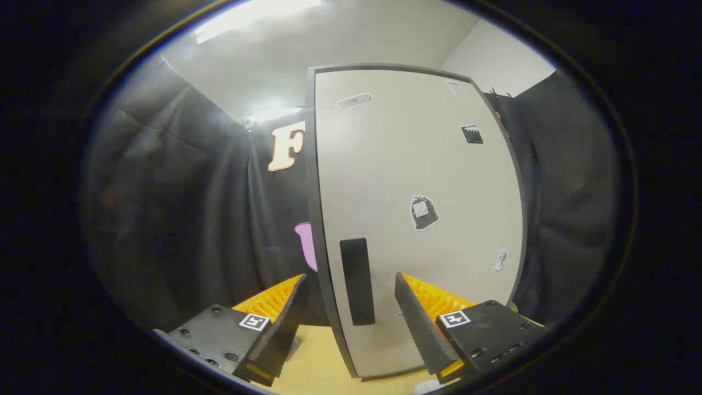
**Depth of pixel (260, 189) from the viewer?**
About 79.4 cm

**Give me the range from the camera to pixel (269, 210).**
About 77.3 cm

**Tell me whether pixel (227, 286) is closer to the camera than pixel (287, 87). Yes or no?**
Yes

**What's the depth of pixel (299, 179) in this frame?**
About 77.9 cm

